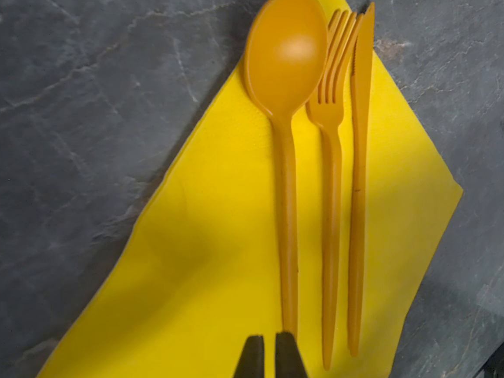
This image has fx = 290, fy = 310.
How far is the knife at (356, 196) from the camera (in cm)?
15.9
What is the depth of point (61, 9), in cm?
8.8
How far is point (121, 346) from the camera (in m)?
0.108
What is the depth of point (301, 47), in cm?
11.8
